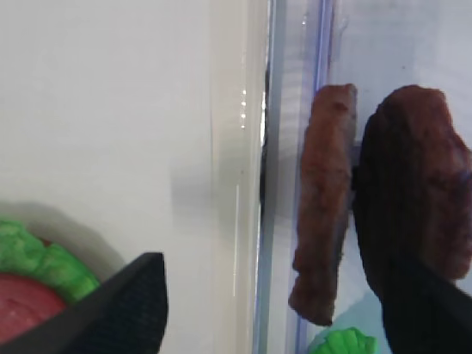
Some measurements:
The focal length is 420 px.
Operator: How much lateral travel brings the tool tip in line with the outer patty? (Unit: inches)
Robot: 1.8 right
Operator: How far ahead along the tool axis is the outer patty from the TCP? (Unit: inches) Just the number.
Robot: 0.6
